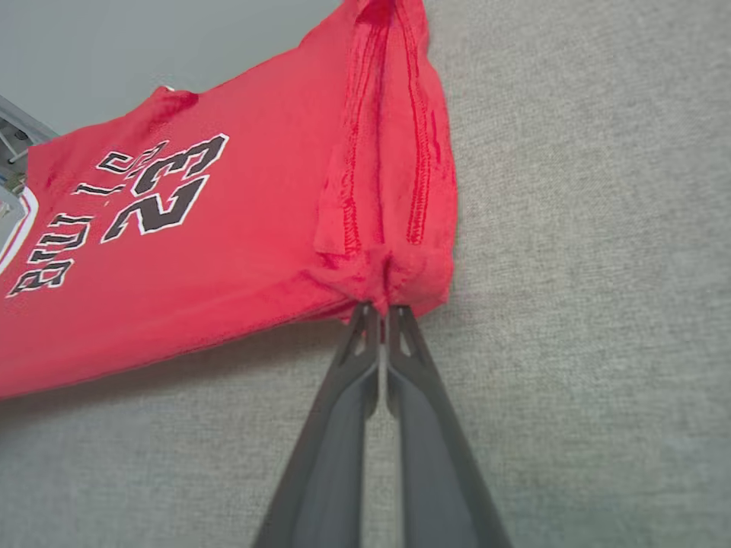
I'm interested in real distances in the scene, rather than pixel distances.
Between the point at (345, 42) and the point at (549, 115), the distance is 153 mm.
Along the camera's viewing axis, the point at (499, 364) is 117 mm out.
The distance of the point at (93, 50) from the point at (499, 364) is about 679 mm.
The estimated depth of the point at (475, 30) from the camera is 198 mm.
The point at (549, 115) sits 151 mm from the camera.
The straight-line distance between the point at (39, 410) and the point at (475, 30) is 326 mm.
